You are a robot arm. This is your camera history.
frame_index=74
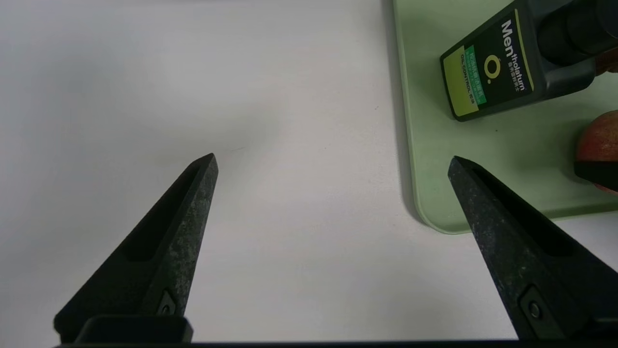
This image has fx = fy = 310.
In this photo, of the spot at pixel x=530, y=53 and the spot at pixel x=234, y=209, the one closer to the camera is the spot at pixel x=530, y=53.
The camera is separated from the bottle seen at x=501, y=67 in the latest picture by 20 cm.
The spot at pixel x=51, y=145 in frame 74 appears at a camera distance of 26 cm.
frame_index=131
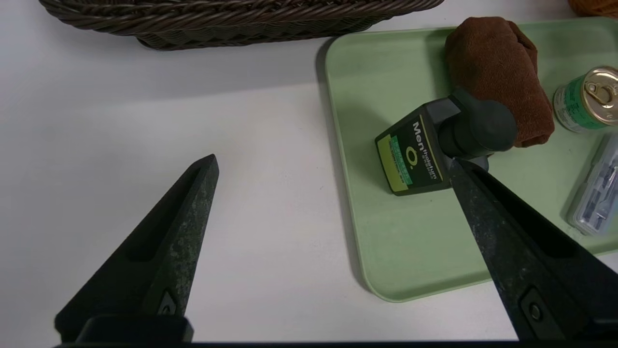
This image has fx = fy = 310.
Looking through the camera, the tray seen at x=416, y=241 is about 31 cm away.
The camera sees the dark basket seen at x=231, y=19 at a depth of 22 cm.
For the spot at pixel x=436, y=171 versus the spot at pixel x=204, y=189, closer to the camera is the spot at pixel x=204, y=189.
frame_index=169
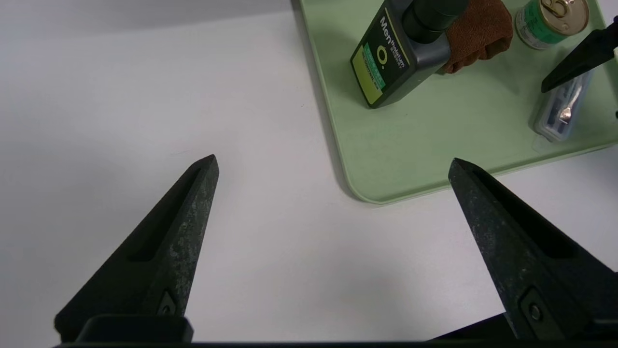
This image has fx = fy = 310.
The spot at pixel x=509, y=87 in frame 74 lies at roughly 20 cm from the camera.
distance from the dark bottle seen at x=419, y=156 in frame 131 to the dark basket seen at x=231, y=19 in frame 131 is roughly 17 cm
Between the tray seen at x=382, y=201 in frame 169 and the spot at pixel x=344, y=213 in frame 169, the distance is 4 cm.
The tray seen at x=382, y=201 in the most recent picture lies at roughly 32 cm from the camera.
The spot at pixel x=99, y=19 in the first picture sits 26 cm from the camera.
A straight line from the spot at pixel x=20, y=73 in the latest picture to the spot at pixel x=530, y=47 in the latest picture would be 55 cm long.
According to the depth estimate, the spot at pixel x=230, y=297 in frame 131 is 28 cm from the camera.
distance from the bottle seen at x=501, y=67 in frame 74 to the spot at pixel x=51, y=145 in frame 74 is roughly 35 cm
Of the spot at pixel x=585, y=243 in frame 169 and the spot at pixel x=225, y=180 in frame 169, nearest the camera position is the spot at pixel x=225, y=180 in frame 169.
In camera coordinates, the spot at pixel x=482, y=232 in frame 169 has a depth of 10 cm.
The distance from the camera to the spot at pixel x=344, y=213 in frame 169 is 31 cm.
